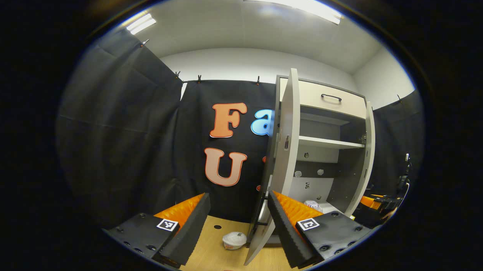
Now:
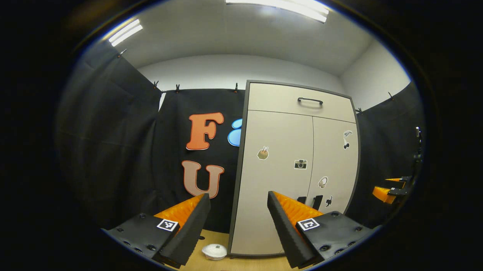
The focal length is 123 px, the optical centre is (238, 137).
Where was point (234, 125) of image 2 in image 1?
[257, 115]
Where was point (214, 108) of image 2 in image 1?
[237, 98]
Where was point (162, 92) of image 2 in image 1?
[184, 82]
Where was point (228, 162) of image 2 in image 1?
[251, 149]
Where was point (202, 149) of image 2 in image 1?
[226, 137]
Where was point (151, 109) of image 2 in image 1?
[173, 98]
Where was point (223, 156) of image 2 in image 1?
[246, 144]
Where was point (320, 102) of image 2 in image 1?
[340, 99]
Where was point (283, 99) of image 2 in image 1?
[309, 94]
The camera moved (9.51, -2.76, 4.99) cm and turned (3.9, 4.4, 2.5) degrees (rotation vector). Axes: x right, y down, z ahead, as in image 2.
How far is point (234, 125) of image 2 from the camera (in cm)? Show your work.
Same point in image 1: (257, 115)
Lens distortion: small
Without the rotation = (257, 115) rotated by (-3.9, -4.4, -2.5) degrees = (247, 123)
Parallax in x = 247 − 234 = 13 px
Pixels from centre = 247 − 238 = 9 px
Depth = (focal length × move right − pixels from centre × move ahead) / parallax = (123 × 9.51 − 9 × 4.99) / 13 = (1169.73 − 44.91) / 13 = 1124.82 / 13 = 86.5 cm
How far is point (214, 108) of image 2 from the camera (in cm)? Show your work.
Same point in image 1: (237, 98)
Lens distortion: too large to triangulate
Depth by eye ≈ 91.9 cm
